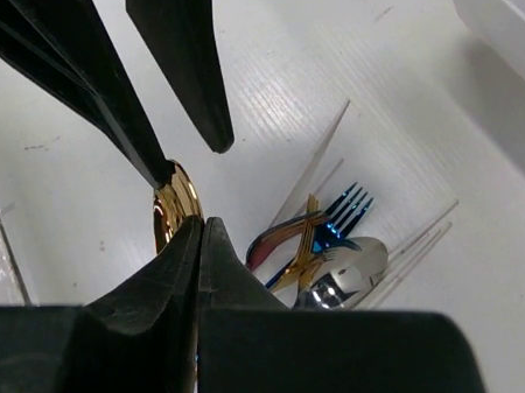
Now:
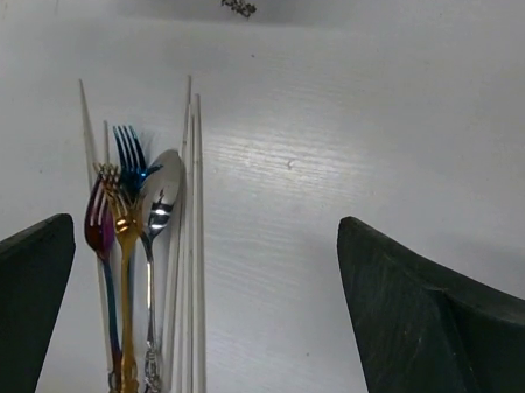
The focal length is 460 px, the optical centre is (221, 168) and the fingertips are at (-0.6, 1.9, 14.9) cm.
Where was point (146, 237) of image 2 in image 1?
[302, 296]
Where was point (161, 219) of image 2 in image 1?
[327, 298]
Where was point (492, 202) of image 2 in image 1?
out of view
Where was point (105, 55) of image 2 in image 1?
[393, 104]
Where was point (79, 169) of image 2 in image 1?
[285, 177]
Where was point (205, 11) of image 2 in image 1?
out of view
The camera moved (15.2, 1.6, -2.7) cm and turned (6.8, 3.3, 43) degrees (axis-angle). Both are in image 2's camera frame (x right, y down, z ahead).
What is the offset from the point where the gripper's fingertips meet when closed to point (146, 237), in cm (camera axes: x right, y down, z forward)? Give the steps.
In image 1: (302, 296)
Lens distortion: small
With the camera's turn undone = (302, 296) rotated by (-6.8, -3.3, -43) degrees = (365, 266)
Disparity in x = 365 - 146 = 219 px
Pixels from centre = 365 - 221 = 144 px
Depth = (focal length × move right - pixels from centre × move ahead) / disparity = (460 × 15.2 - 144 × (-2.7)) / 219 = (6992 - (-388.8)) / 219 = 7380.8 / 219 = 33.7 cm
Right of the camera = (x - centre x) × depth / focal length = (146 - 221) × 33.7 / 460 = -5.5 cm
Down from the camera = (y - centre y) × depth / focal length = (237 - 168) × 33.7 / 460 = 5.1 cm
Offset = (right, down, depth) - fingertips = (-5.5, 5.1, 33.7) - (-0.6, 1.9, 14.9) = (-4.9, 3.2, 18.8) cm
If I closed now, would that point be between the fingertips? no
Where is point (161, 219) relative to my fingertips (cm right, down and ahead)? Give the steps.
In image 1: (327, 298)
Lens distortion: small
With the camera's turn undone = (327, 298) rotated by (-6.8, -3.3, -43) degrees = (385, 250)
Disparity in x = 385 - 161 = 224 px
Pixels from centre = 385 - 221 = 164 px
Depth = (focal length × move right - pixels from centre × move ahead) / disparity = (460 × 15.2 - 164 × (-2.7)) / 224 = (6992 - (-442.8)) / 224 = 7434.8 / 224 = 33.2 cm
Right of the camera = (x - centre x) × depth / focal length = (161 - 221) × 33.2 / 460 = -4.3 cm
Down from the camera = (y - centre y) × depth / focal length = (219 - 168) × 33.2 / 460 = 3.7 cm
Offset = (right, down, depth) - fingertips = (-4.3, 3.7, 33.2) - (-0.6, 1.9, 14.9) = (-3.7, 1.8, 18.3) cm
If I closed now, would that point be between the fingertips? no
